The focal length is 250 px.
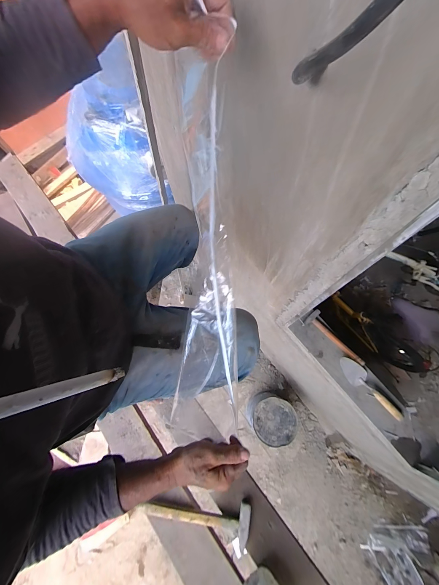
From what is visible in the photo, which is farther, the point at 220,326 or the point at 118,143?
the point at 118,143

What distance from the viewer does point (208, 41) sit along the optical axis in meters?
0.292

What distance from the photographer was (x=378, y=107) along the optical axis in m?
0.291

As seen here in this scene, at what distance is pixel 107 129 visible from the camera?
4.016ft

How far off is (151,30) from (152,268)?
1.341ft

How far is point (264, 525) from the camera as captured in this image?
25.34 inches

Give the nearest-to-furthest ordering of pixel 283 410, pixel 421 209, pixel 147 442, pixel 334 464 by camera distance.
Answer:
pixel 421 209 < pixel 147 442 < pixel 283 410 < pixel 334 464

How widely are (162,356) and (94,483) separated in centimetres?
20.0

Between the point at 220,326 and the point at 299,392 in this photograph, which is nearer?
the point at 220,326

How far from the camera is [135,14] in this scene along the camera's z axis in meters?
0.262

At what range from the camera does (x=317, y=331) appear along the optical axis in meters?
1.074

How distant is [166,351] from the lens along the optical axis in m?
0.457

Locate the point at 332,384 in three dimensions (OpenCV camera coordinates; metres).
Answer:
(0.479, 0.390, 1.052)

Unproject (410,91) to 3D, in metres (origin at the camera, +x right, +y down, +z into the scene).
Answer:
(0.197, -0.208, 0.256)

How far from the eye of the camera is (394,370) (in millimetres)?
1724

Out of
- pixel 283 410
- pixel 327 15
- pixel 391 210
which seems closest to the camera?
pixel 327 15

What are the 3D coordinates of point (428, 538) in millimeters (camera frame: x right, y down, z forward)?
(1266, 1492, 1497)

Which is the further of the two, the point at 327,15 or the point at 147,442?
the point at 147,442

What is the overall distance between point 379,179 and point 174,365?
43.4cm

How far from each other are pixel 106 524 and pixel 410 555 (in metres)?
1.893

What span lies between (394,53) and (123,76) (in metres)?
1.387

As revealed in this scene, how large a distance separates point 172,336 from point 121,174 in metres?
1.248

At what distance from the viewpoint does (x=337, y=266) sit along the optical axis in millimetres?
531
